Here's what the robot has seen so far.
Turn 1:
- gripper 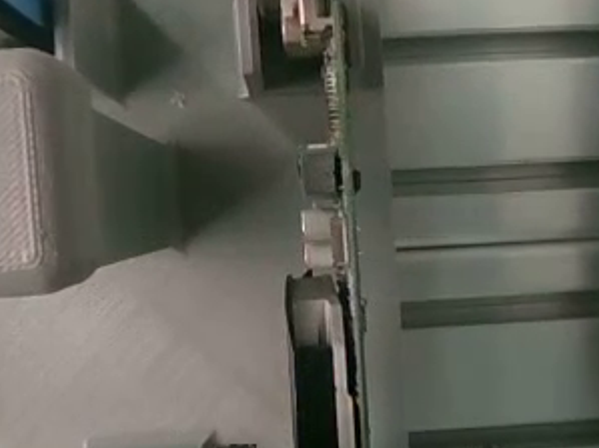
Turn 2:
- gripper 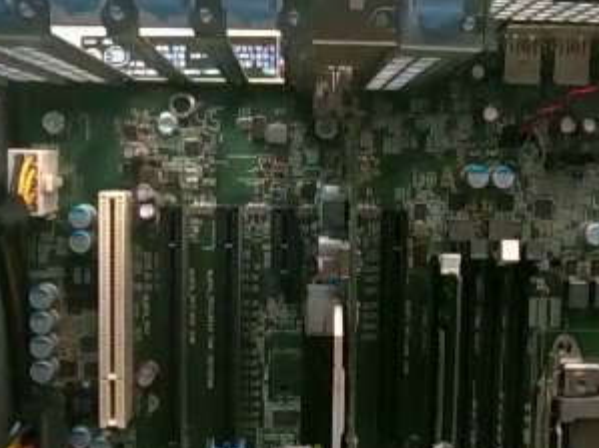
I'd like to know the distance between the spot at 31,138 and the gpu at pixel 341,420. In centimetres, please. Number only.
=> 15.6
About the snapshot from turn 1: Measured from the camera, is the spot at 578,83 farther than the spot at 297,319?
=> Yep
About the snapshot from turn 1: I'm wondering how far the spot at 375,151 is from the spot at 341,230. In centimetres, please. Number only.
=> 8.1
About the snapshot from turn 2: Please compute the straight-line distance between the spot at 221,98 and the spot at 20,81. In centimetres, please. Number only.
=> 7.0
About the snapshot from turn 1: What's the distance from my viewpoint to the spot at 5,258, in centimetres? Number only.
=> 9.1
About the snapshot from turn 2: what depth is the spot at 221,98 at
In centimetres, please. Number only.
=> 29.3
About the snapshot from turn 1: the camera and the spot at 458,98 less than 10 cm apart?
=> Nope
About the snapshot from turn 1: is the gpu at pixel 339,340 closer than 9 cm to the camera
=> Nope
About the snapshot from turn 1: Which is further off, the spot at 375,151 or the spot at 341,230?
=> spot at 375,151
